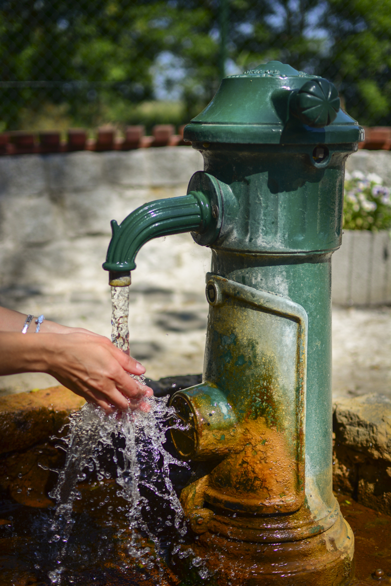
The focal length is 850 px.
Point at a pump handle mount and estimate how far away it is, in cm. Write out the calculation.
Location: (315, 103)
Endpoints: (291, 114), (337, 92)
Size in pixels = √((337 − 291)² + (114 − 92)²) = 51 px
Physical size ≈ 7.1 cm
Distance = focal length × physical size / size in pixels = 850 × 7.1 / 51 = 118.3 cm
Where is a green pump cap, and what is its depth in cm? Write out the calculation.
Location: (275, 110)
Endpoints: (192, 119), (353, 119)
Size in pixels = 353 − 192 = 161 px
Physical size ≈ 23.3 cm
Distance = focal length × physical size / size in pixels = 850 × 23.3 / 161 = 123.0 cm
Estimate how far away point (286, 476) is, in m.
1.304
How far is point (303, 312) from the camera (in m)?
1.286
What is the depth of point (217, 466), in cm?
135.2
